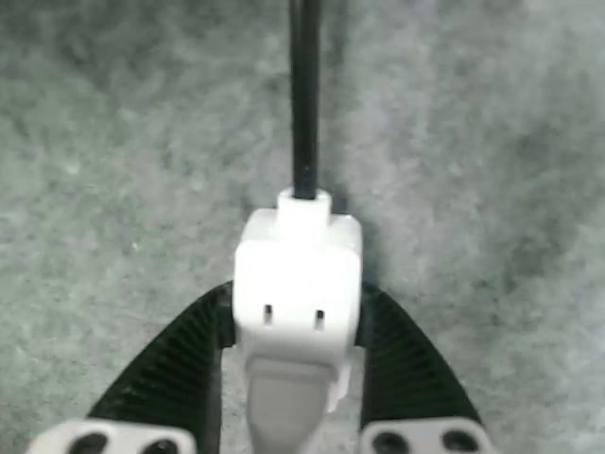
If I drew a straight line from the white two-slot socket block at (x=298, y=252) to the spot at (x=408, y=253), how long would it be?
That's roughly 34 mm.
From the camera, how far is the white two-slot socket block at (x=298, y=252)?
The camera is 97 mm from the white two-slot socket block at (x=298, y=252).
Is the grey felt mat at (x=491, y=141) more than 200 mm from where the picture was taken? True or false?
false
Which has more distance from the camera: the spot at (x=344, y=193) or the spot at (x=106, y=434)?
Farther: the spot at (x=344, y=193)
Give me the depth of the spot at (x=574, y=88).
Around 93 mm.
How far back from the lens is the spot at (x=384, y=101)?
About 96 mm from the camera.
